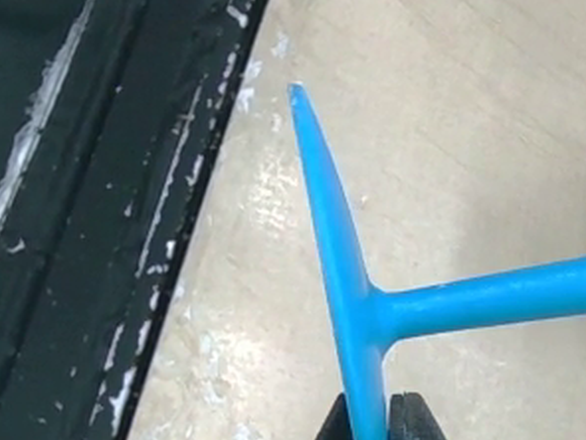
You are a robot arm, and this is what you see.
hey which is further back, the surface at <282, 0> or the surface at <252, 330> The surface at <282, 0>.
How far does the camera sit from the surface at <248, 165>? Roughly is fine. 36 centimetres.
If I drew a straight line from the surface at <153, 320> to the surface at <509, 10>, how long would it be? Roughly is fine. 24 centimetres.
